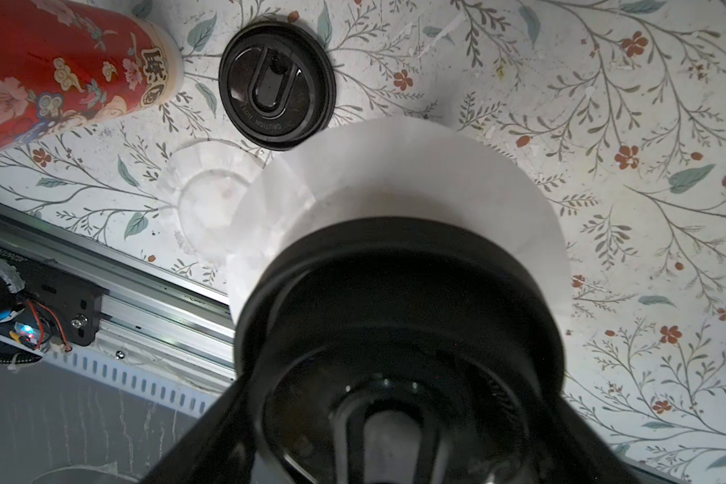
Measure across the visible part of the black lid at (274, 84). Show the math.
Physical span ≈ 8.6 cm
Endpoints: (225, 110), (327, 57)
Span in pixels = √((327 - 225)² + (110 - 57)²) = 115 px
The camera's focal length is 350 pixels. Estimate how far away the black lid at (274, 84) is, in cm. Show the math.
Depth = focal length × physical span / span in pixels = 350 × 8.6 / 115 = 26.2 cm
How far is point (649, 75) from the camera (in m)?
0.26
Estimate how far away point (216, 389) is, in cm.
38.0
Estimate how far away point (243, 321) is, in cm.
8.3
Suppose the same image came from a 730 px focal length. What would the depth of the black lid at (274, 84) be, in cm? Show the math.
Depth = focal length × physical span / span in pixels = 730 × 8.6 / 115 = 54.6 cm
